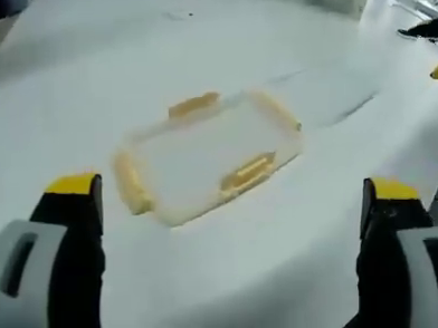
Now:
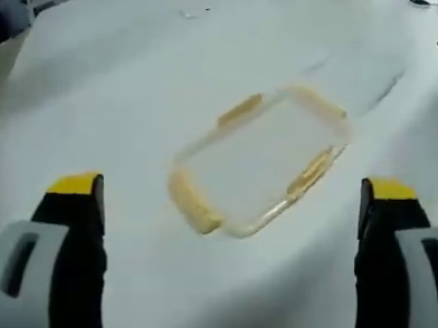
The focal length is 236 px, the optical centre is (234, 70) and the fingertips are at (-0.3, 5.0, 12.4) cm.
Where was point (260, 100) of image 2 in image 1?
[217, 99]
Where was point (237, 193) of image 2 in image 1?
[175, 182]
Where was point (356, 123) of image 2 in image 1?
[312, 135]
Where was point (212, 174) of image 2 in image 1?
[155, 160]
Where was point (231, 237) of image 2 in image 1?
[162, 223]
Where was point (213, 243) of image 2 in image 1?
[144, 226]
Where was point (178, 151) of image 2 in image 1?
[127, 132]
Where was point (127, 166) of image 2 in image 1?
[81, 144]
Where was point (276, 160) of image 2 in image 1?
[220, 157]
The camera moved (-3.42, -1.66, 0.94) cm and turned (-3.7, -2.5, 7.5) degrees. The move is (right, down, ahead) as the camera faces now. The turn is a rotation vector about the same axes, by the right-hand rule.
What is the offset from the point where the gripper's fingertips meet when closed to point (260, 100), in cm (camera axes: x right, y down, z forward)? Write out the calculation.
Same point in image 1: (217, 99)
Lens distortion: small
With the camera's turn undone = (217, 99) rotated by (3.7, 2.5, -7.5) degrees = (230, 85)
Parallax in x = 230 - 260 = -30 px
Pixels from centre = 230 - 234 = -4 px
Depth = (focal length × move right - pixels from centre × move ahead) / parallax = (236 × (-3.42) - (-4) × 0.94) / (-30) = (-807.12 - (-3.76)) / (-30) = -803.36 / (-30) = 26.8 cm
Right of the camera ≈ 3.1 cm
Down from the camera ≈ 3.5 cm
Offset = (right, down, depth) - fingertips = (3.1, 3.5, 26.8) - (-0.3, 5.0, 12.4) = (3.4, -1.5, 14.4) cm
Between the fingers? no
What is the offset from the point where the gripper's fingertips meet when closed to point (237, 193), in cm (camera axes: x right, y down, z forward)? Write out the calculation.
Same point in image 1: (175, 182)
Lens distortion: too large to triangulate
Depth ≈ 19.2 cm
Right of the camera ≈ 0.3 cm
Down from the camera ≈ 11.1 cm
Offset = (right, down, depth) - fingertips = (0.3, 11.1, 19.2) - (-0.3, 5.0, 12.4) = (0.6, 6.1, 6.8) cm
Between the fingers? no
